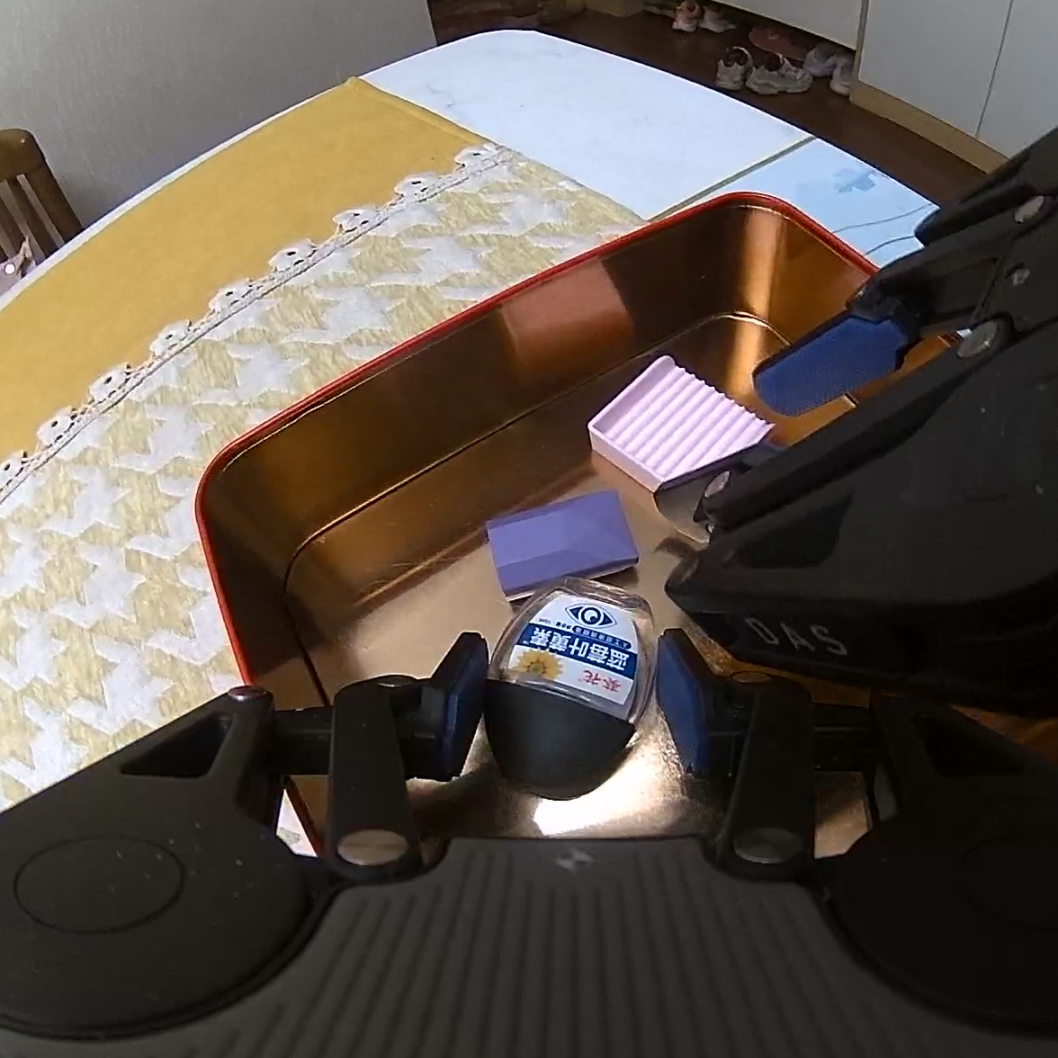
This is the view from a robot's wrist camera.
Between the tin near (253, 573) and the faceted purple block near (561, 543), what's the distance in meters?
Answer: 0.081 metres.
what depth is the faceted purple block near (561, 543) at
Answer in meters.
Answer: 0.173 metres.
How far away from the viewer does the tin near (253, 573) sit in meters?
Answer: 0.159 metres.
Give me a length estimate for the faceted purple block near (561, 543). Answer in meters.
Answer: 0.036 metres.
